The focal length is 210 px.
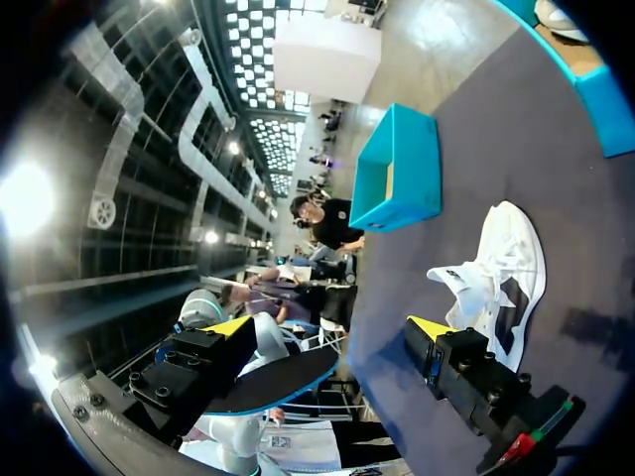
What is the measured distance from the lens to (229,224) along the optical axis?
7.114m

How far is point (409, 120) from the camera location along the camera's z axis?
458 millimetres

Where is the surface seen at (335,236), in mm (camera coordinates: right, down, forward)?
(41, -64, 1858)

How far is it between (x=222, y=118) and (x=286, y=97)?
2.225 meters

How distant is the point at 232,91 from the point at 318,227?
6672mm

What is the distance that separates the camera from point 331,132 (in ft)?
21.918

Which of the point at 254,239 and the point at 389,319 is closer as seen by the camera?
the point at 389,319

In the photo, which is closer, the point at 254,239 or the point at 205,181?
the point at 205,181

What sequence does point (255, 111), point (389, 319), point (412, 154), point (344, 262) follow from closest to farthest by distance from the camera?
point (412, 154)
point (389, 319)
point (344, 262)
point (255, 111)

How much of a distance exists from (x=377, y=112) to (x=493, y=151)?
4180 mm

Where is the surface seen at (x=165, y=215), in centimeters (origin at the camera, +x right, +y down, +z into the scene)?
(-434.8, -73.6, 417.2)

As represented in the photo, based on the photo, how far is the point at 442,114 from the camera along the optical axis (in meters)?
0.442

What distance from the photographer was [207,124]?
4.720 m

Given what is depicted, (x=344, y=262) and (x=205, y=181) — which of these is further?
(x=205, y=181)

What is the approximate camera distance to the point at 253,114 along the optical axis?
20.478 ft

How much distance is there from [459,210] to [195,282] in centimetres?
740.2

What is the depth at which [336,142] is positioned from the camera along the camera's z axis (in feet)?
21.912

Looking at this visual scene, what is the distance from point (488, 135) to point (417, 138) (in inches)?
7.94

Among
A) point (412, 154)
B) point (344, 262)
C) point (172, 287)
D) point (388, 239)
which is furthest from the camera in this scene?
point (172, 287)

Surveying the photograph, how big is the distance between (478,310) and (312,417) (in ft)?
9.760

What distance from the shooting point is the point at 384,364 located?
0.579 metres

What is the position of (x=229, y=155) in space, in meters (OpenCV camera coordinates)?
(-3.626, -3.166, 6.360)

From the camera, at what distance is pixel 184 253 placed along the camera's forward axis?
5.251 metres
